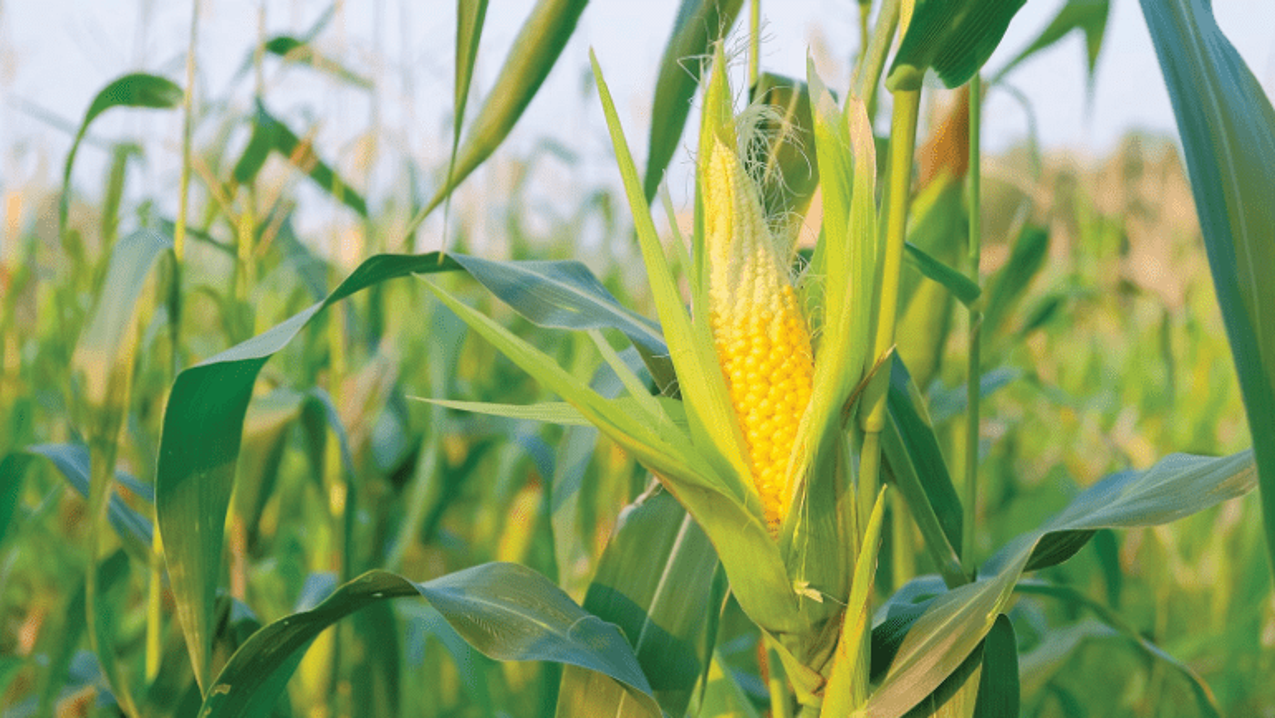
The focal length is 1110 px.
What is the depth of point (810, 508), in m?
0.410
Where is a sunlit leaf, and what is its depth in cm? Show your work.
Pixel: (1005, 569)
Opposite edges: (866, 708), (1250, 450)
Apparent size = √((1250 − 866)² + (708 − 450)²) = 463 px
True size ≈ 19.0 cm
Depth = focal length × true size / apparent size = 1110 × 19.0 / 463 = 45.6 cm
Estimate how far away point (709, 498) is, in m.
0.401
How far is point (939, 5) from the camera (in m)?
0.387
